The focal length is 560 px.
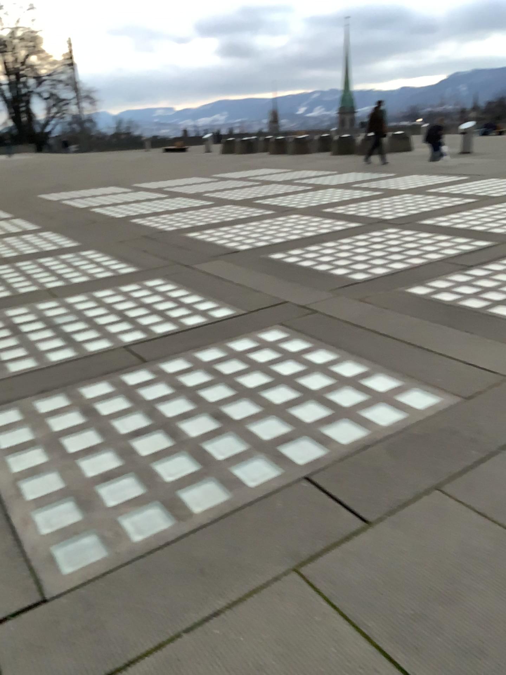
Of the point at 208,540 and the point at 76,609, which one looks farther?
the point at 208,540

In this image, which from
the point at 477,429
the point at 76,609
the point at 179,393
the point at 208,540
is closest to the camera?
the point at 76,609

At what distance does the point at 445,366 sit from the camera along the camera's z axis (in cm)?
344

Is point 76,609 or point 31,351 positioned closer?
point 76,609

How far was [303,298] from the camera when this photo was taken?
4.98 meters

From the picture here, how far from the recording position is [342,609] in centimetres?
177

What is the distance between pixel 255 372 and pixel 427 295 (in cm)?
208

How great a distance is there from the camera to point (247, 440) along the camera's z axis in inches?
110

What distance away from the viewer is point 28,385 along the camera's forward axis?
3564 millimetres

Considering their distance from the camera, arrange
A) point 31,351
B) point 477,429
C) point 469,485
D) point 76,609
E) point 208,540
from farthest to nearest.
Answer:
point 31,351 → point 477,429 → point 469,485 → point 208,540 → point 76,609

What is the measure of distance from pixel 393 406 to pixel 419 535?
3.36 feet

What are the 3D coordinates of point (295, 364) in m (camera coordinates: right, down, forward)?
(0.28, 0.22, 3.62)

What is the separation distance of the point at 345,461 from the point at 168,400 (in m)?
1.14

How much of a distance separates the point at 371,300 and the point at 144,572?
3.35 meters

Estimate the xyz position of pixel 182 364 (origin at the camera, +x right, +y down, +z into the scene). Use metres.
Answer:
(-0.46, 0.22, 3.72)

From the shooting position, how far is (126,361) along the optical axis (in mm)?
3836

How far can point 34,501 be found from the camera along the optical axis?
2.42m

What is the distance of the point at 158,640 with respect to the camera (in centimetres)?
170

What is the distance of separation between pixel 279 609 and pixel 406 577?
1.44 feet

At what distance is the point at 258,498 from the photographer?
233cm

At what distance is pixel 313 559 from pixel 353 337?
2.21 m

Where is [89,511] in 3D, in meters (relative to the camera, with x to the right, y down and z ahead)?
(-0.67, 0.75, 2.32)
